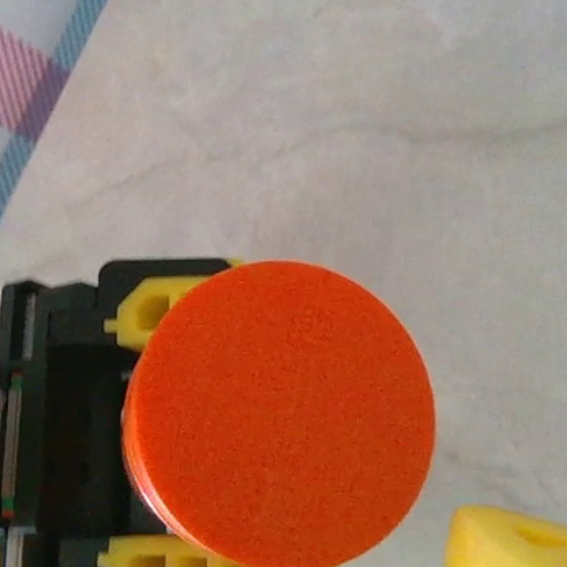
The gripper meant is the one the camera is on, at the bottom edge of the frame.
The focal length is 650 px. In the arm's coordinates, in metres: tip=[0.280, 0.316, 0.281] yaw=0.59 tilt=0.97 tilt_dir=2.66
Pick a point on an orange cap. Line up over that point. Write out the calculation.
Orange cap: pixel (280, 411)
Where the gripper would land: (226, 543)
Gap right in the image ~ 0.008 m
Gap up in the image ~ 0.019 m
Image right, in the arm's axes = (cos(yaw), sin(yaw)) = (cos(0.59), sin(0.59)) = (0.831, 0.556)
Image up, in the arm's axes = (-sin(yaw), cos(yaw)) = (-0.556, 0.831)
Move = gap right * image right + gap up * image up = 0.008 * (0.831, 0.556) + 0.019 * (-0.556, 0.831) = (-0.004, 0.020) m
Target = tip + move = (0.280, 0.316) + (-0.004, 0.020) = (0.276, 0.336) m
Length of the move = sqrt((-0.004)**2 + 0.020**2) = 0.02040 m
Lined up before the move (within 0.02 m)? 0.02040 >= 0.02, so no
